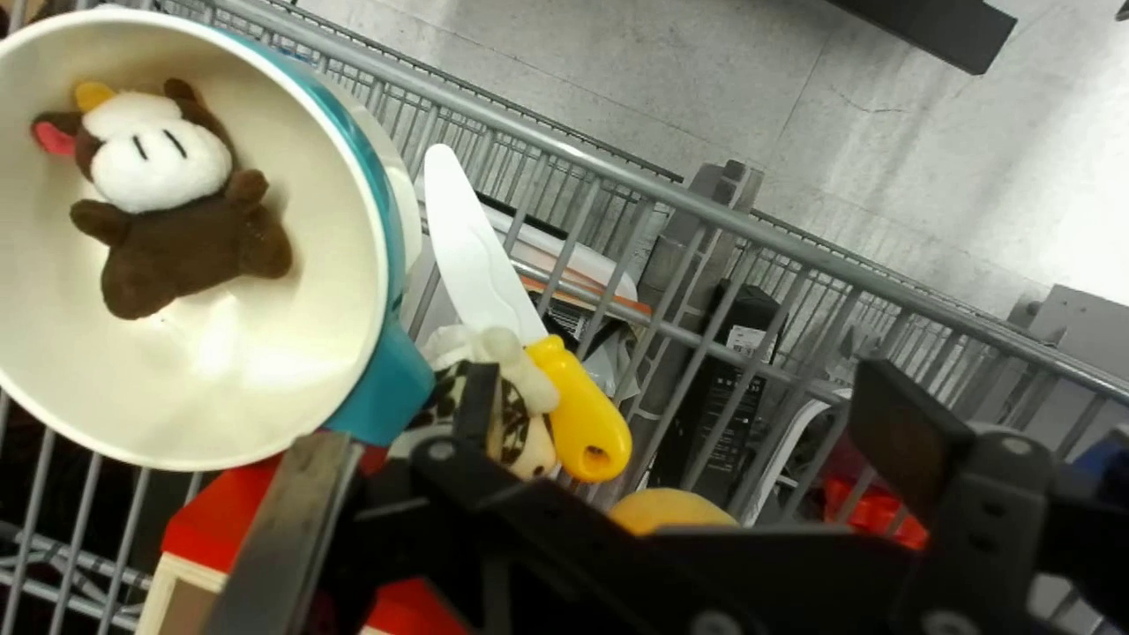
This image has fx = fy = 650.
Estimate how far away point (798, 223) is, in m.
0.948
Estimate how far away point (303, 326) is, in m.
0.233
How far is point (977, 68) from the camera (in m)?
0.797
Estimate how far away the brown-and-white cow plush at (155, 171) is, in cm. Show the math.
Actual size ≈ 6.2 cm
Endpoints: (122, 93), (205, 288)
Apparent size = √((205 - 122)² + (288 - 93)²) = 212 px
Distance from the camera = focal length × actual size / apparent size = 650 × 6.2 / 212 = 19.0 cm
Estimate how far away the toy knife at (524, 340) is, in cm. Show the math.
Actual size ≈ 12.3 cm
Endpoints: (424, 183), (611, 478)
Apparent size = √((611 - 424)² + (478 - 183)²) = 349 px
Distance from the camera = focal length × actual size / apparent size = 650 × 12.3 / 349 = 22.9 cm
